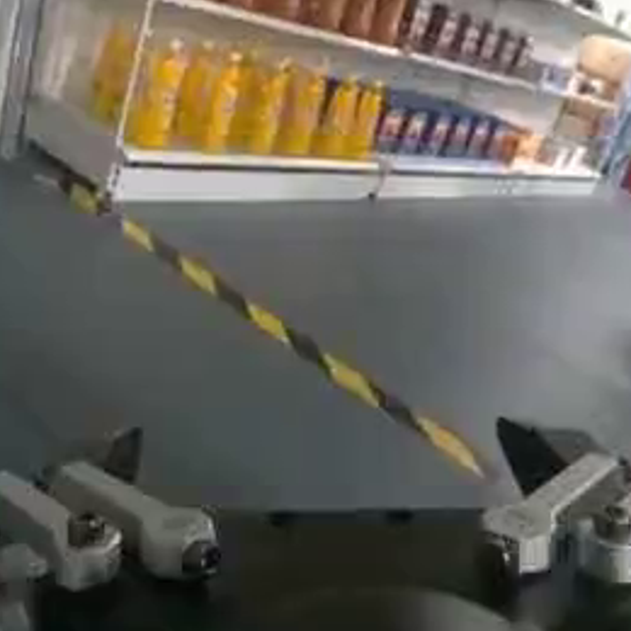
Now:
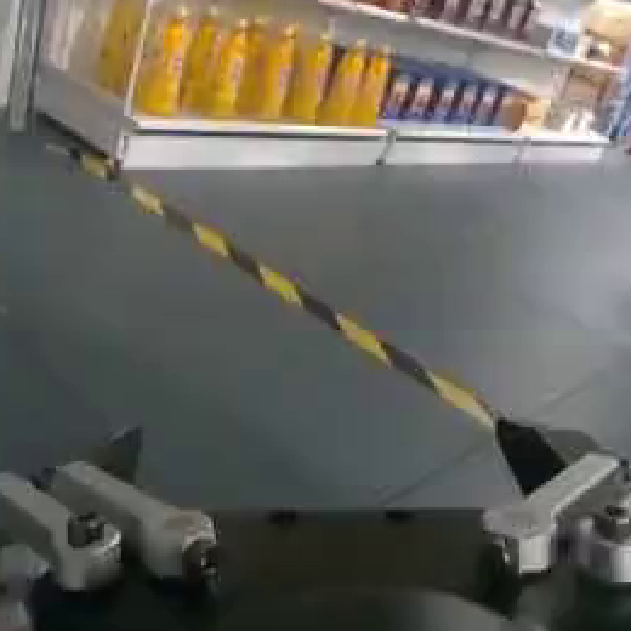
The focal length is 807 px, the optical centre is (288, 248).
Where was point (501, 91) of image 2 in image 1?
[493, 125]
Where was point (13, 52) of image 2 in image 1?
[5, 82]
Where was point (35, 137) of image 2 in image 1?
[25, 168]
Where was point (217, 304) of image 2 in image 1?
[203, 342]
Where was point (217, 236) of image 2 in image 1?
[204, 271]
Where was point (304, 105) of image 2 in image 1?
[296, 138]
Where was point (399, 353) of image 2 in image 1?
[386, 394]
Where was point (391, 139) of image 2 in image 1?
[384, 173]
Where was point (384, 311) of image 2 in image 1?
[372, 351]
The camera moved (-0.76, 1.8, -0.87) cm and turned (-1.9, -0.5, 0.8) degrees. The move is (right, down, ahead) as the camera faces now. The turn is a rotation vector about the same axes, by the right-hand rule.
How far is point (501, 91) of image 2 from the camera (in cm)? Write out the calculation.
Same point in image 1: (493, 125)
Lens distortion: small
Corrected for the turn = (493, 125) rotated by (1.9, 0.5, -0.8) degrees = (500, 94)
Disparity in y = 94 − 91 = 3 px, too small to triangulate
Estimated depth ≈ 297.8 cm
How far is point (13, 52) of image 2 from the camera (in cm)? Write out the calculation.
Same point in image 1: (5, 82)
Lens distortion: small
Corrected for the turn = (5, 82) rotated by (1.9, 0.5, -0.8) degrees = (8, 58)
Disparity in y = 58 − 52 = 6 px, too small to triangulate
Estimated depth ≈ 180.5 cm
